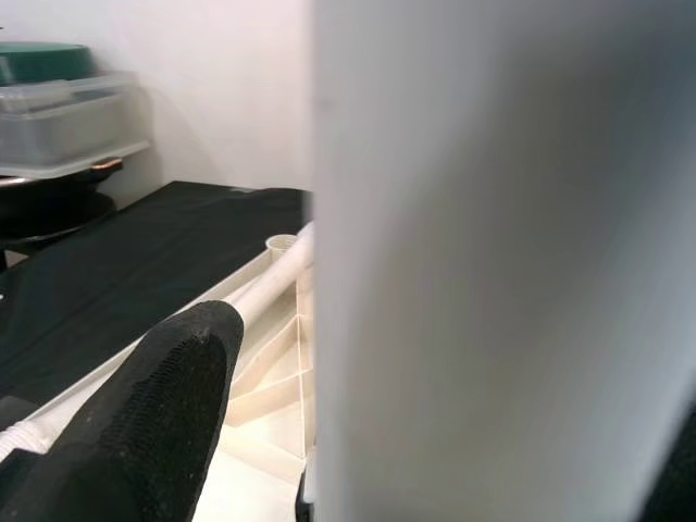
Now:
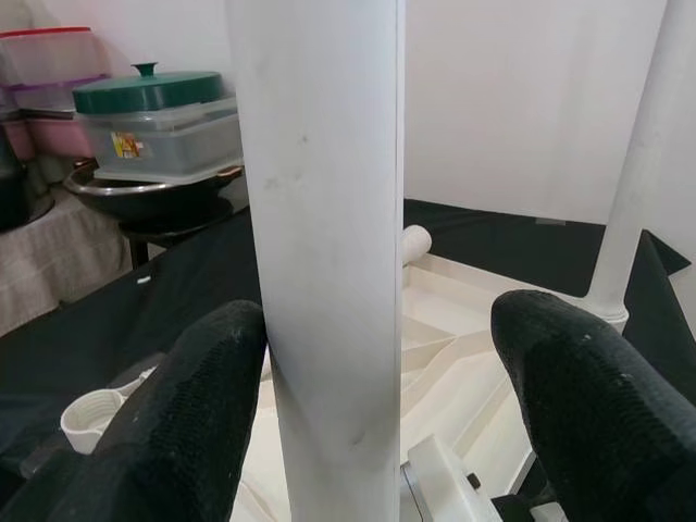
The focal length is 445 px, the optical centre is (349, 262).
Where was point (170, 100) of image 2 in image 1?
[21, 75]
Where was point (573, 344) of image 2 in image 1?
on the gripper
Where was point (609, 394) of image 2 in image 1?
on the gripper
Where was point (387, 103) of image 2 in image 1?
moved
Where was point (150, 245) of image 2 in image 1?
[9, 252]
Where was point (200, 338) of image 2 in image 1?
on the gripper
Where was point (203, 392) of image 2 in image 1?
on the gripper
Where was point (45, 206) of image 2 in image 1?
out of view
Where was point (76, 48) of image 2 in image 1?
out of view
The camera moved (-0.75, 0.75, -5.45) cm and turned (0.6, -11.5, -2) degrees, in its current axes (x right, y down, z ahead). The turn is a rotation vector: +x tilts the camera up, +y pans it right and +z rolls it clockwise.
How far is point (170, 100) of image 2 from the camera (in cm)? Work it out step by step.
Same point in image 1: (21, 75)
Lens distortion: small
Without the rotation = (21, 75) rotated by (-0.6, 11.5, 2) degrees = (149, 92)
Shift in x = 149 − 170 = -21 px
Pixels from centre = 149 − 349 = -200 px
Depth = (focal length × move right − pixels from centre × move ahead) ÷ shift = (445 × (-0.75) − (-200) × (-5.45)) ÷ (-21) = (-333.75 − 1090) ÷ (-21) = -1423.75 ÷ (-21) = 67.8 cm
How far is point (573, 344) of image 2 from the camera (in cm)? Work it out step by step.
Same point in image 1: it moves with the camera, so can't triangulate
Depth by eye ≈ 7.3 cm
